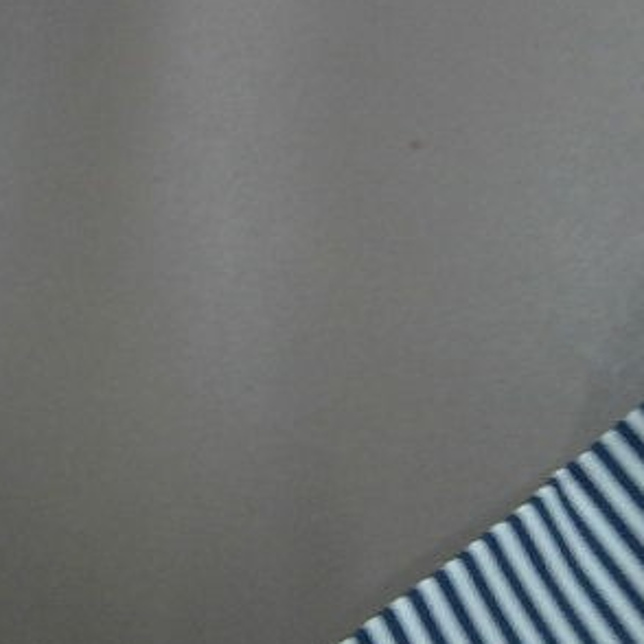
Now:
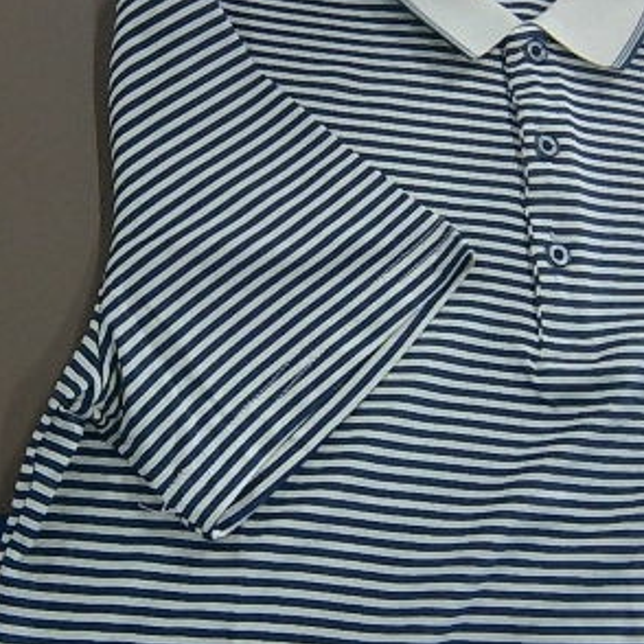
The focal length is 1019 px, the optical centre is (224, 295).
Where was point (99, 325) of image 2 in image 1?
out of view
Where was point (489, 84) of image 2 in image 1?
out of view
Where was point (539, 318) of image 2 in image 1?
out of view
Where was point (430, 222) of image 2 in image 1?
out of view
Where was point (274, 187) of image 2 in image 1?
out of view
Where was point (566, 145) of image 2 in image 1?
out of view
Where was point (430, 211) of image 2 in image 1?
out of view
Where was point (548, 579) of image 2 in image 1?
out of view
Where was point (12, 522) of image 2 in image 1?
out of view
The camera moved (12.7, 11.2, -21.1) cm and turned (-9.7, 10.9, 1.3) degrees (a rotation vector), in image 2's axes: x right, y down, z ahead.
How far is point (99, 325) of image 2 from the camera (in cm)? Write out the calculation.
Match in image 1: out of view, so can't triangulate
Depth ≈ 38.2 cm
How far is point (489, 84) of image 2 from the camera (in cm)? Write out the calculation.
Match in image 1: out of view, so can't triangulate
Depth ≈ 46.3 cm
